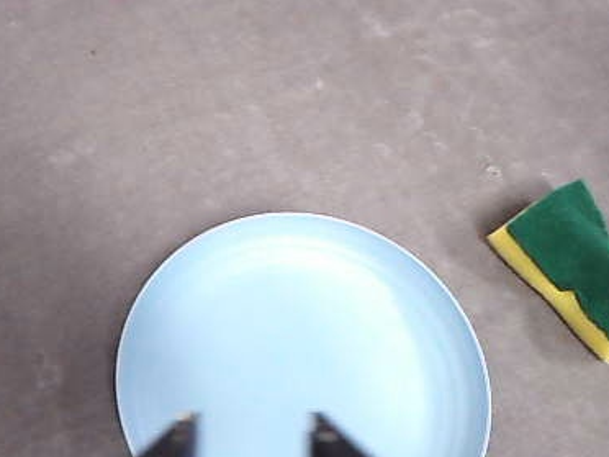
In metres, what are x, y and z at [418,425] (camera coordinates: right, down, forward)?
(0.063, 0.110, 0.413)

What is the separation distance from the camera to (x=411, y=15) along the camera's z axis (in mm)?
593

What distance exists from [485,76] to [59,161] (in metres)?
0.32

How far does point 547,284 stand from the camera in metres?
0.47

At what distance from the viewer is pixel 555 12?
62.6cm

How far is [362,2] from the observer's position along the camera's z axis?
1.940 feet

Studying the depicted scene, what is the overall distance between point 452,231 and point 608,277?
0.315ft

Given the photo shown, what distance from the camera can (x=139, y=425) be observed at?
373 millimetres

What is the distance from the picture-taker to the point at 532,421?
1.425 feet

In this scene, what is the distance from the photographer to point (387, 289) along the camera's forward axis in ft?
1.47

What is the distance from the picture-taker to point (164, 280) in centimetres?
40.8

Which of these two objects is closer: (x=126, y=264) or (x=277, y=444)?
(x=277, y=444)

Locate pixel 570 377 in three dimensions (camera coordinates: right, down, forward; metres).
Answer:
(0.159, 0.090, 0.454)

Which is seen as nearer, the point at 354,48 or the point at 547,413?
the point at 547,413

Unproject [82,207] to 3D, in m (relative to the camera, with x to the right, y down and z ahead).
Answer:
(-0.136, -0.013, 0.450)

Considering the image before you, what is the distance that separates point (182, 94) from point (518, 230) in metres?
0.24

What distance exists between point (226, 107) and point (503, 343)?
0.24 m

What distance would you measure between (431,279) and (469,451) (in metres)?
0.10

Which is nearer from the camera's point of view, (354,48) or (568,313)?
(568,313)

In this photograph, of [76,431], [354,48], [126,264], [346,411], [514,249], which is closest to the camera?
[76,431]

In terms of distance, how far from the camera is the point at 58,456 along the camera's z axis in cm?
37.0

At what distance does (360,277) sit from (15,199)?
215mm

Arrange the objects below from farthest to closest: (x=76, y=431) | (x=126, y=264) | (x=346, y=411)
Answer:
1. (x=126, y=264)
2. (x=346, y=411)
3. (x=76, y=431)
